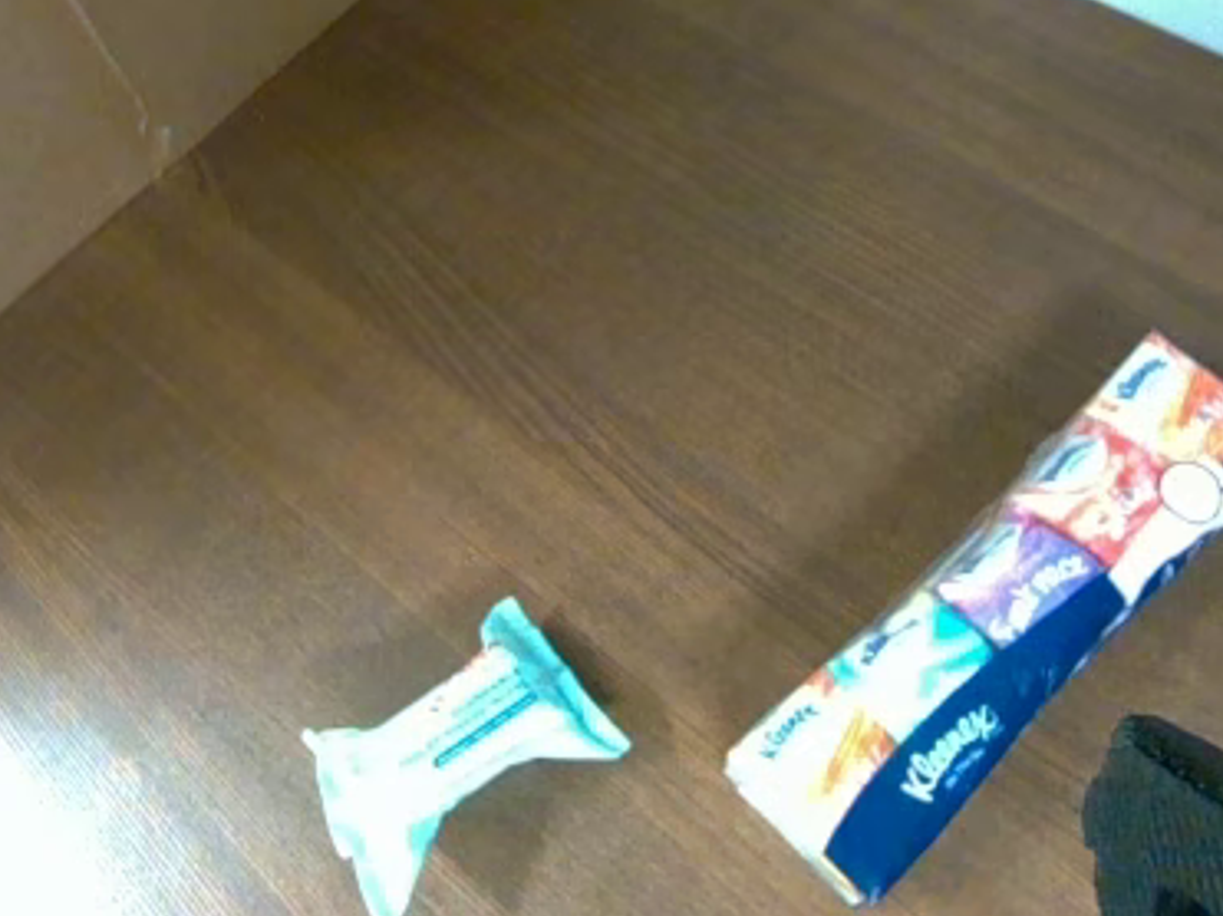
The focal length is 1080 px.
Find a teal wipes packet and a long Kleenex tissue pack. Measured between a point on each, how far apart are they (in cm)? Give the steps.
Teal wipes packet: pixel (509, 713), depth: about 43.7 cm
Long Kleenex tissue pack: pixel (858, 762), depth: about 40.2 cm
Gap across the image: about 13.4 cm
Depth gap = 43.7 - 40.2 = 3.5 cm
Total distance = sqrt(gap across the image^2 + depth gap^2) = sqrt(13.4^2 + 3.5^2) = 13.8 cm
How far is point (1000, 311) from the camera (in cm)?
54.5
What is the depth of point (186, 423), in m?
0.573
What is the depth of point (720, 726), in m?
0.470
